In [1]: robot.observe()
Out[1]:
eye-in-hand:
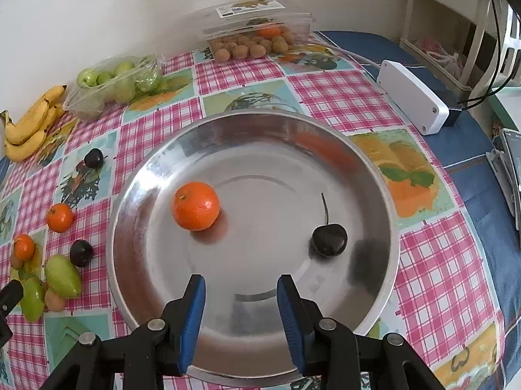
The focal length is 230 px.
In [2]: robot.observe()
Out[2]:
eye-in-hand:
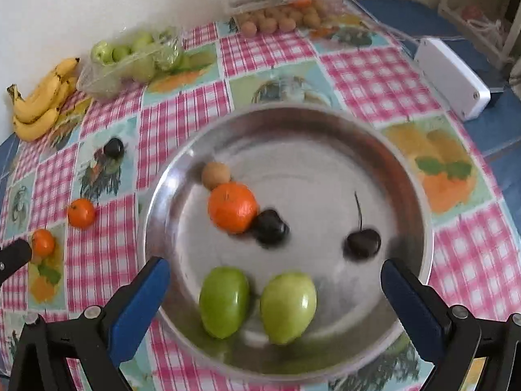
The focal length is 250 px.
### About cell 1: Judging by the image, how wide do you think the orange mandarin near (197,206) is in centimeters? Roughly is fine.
4 centimetres

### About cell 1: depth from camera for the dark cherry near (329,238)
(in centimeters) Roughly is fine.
16 centimetres

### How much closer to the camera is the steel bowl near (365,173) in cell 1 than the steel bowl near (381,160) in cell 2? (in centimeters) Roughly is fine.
3 centimetres

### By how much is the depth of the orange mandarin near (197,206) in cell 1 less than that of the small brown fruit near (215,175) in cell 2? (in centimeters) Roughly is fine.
4 centimetres

